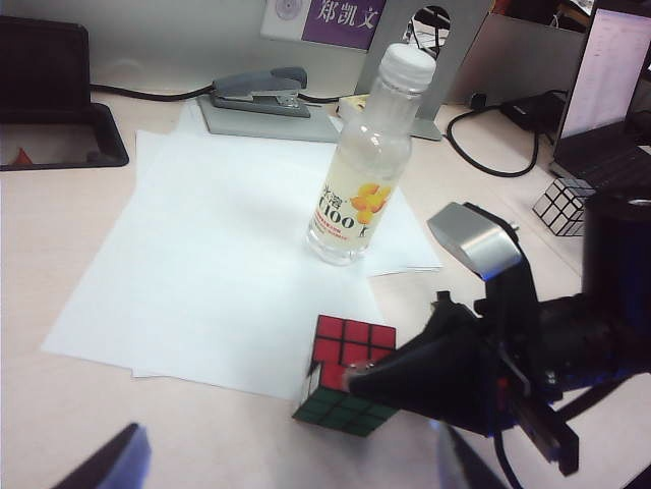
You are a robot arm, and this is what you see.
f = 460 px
Suppose you drive the end effector forward by 430 mm. Would you still come up short of the paper at (x=203, y=265)? True or false?
False.
How deep is the bottle at (x=364, y=167) relative to the fingertips, in the gripper's pointing direction in mm?
299
For alignment with the bottle at (x=364, y=167), what lateral step should the arm take in mm? Positive means left.
-31
